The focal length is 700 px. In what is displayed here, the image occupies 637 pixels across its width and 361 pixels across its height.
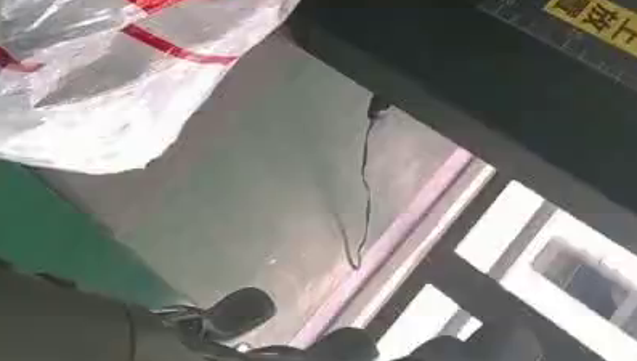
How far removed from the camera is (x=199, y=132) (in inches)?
15.55

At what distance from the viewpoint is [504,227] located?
312.0 cm

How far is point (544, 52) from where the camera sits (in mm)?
320

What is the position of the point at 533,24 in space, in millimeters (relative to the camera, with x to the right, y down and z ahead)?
(104, -75, 329)

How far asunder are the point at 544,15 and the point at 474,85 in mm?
52

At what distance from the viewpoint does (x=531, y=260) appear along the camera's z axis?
3.052 meters

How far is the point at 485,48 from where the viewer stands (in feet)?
1.081

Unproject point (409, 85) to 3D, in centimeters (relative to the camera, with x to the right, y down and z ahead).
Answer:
(4.5, -4.6, 33.7)

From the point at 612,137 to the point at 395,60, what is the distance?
0.109 m

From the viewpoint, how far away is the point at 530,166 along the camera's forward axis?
12.21 inches

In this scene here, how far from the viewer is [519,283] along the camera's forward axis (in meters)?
3.017

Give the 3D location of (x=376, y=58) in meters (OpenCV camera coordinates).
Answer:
(0.029, -0.061, 0.346)

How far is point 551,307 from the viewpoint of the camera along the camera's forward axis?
2.942 metres

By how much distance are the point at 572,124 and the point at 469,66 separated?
5.6cm

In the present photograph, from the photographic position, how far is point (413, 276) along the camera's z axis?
3092mm
